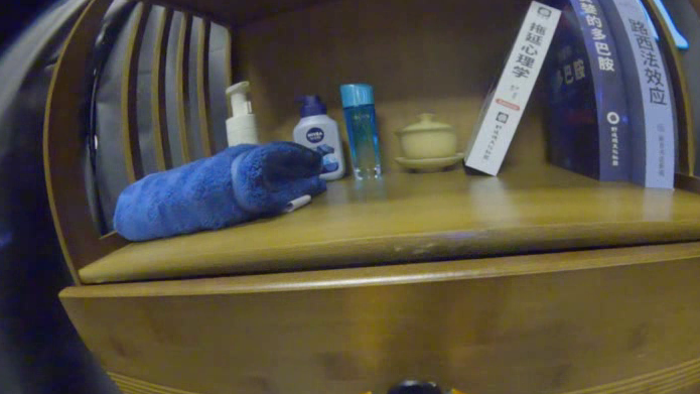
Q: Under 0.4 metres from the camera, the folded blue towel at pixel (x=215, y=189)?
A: Yep
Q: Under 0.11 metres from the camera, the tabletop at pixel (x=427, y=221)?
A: Nope
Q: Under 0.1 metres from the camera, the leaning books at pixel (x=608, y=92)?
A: Nope
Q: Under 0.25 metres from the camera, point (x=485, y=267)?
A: Yep
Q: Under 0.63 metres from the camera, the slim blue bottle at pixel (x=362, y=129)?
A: Yep
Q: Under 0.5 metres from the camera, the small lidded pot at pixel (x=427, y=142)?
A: Yep
